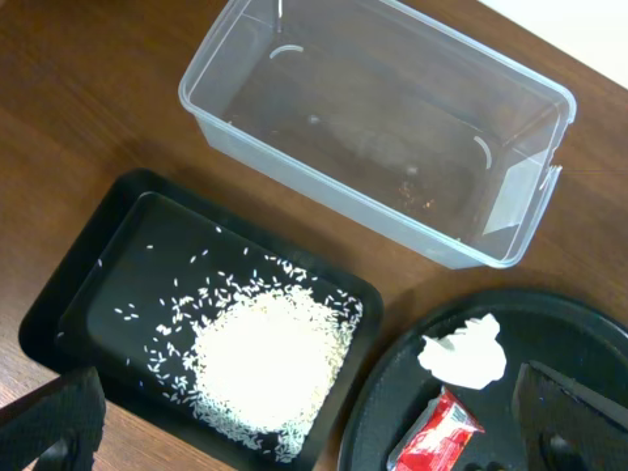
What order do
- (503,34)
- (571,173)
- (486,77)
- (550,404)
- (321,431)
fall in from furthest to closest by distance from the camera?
(503,34), (571,173), (486,77), (321,431), (550,404)

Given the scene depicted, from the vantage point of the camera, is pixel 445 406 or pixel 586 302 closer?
pixel 445 406

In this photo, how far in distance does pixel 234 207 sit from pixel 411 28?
0.239 m

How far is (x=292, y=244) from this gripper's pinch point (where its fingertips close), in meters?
0.312

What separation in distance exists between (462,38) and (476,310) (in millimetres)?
258

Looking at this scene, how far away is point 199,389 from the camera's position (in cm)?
38.6

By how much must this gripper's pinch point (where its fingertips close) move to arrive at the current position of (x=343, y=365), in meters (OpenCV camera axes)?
(0.029, 0.089, 0.307)

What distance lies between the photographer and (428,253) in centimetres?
41.9

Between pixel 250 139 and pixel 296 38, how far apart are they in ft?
0.631

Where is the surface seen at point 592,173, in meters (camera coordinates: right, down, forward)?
(0.319, -0.071, 0.483)

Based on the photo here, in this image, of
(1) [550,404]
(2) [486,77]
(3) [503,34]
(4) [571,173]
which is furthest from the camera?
(3) [503,34]

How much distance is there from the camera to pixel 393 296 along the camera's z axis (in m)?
0.426

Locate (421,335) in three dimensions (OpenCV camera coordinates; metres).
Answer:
(0.102, 0.095, 0.402)

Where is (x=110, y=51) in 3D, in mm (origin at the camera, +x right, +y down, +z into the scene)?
(-219, -198, 454)

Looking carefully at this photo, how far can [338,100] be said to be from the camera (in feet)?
1.535

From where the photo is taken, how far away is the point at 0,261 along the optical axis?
39.3cm

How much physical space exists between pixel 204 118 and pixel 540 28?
43.1 cm

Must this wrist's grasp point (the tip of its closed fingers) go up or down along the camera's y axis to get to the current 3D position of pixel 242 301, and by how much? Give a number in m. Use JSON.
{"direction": "down", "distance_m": 0.029}

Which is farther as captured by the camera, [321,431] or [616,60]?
[616,60]

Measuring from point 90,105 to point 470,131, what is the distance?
1.342 ft

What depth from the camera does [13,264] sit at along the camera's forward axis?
39.4 centimetres

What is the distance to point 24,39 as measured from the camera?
0.446 metres

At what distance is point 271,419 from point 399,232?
8.17 inches

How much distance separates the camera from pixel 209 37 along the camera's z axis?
0.359 metres

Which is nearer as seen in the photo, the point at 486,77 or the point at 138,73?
the point at 486,77

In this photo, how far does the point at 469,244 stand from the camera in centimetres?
43.6

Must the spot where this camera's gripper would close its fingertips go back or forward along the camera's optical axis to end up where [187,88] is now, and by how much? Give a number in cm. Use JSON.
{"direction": "forward", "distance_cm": 25.1}
